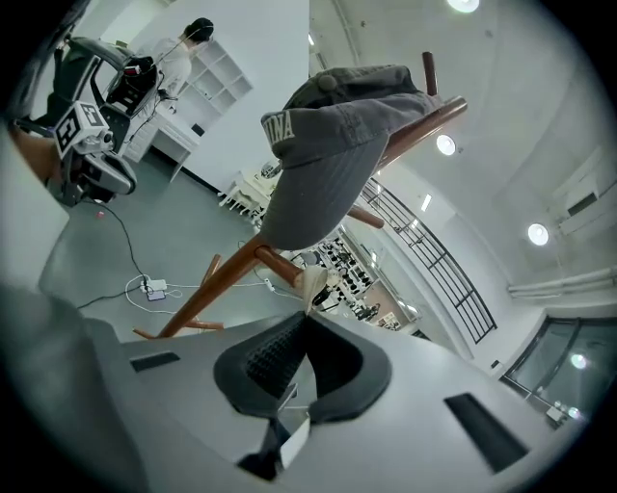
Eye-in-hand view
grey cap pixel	(328, 144)
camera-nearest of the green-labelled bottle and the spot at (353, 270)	No green-labelled bottle visible
